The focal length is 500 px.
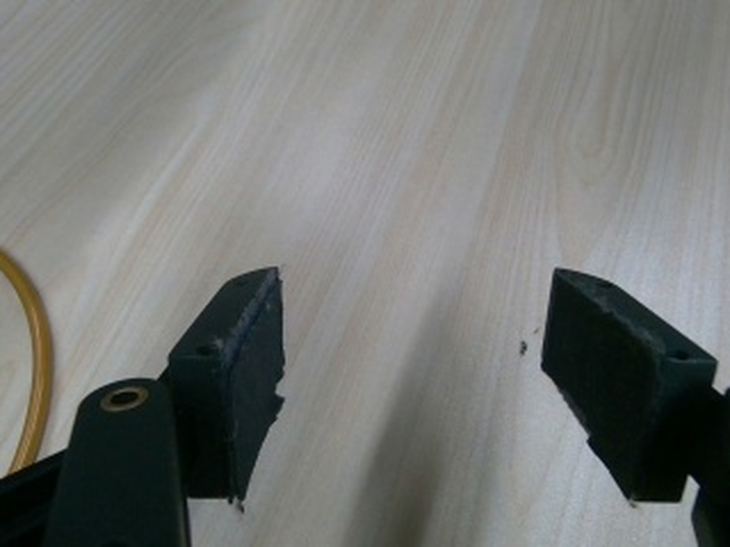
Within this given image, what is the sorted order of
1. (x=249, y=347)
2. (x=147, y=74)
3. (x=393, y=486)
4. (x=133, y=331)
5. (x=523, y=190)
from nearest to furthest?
1. (x=249, y=347)
2. (x=393, y=486)
3. (x=133, y=331)
4. (x=523, y=190)
5. (x=147, y=74)

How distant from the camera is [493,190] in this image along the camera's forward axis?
0.19m

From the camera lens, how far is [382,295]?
0.566 feet

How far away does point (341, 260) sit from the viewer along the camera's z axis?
17.9cm

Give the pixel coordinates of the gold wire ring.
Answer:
(42, 347)

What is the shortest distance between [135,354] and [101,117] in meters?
0.11

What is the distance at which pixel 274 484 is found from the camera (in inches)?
5.76

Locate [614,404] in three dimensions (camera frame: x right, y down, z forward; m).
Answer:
(0.041, 0.021, 0.080)

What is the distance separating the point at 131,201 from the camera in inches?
7.62

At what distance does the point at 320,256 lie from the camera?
0.591ft

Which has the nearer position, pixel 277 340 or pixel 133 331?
pixel 277 340

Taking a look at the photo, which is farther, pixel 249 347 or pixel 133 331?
pixel 133 331

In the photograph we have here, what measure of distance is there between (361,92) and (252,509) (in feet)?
0.55

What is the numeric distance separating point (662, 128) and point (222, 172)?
0.18m

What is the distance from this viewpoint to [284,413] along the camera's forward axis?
0.15m

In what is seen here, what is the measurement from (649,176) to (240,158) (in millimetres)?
162

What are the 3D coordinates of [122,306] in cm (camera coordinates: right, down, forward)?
(-8.5, 1.2, 17.4)

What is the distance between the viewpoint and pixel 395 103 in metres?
0.21
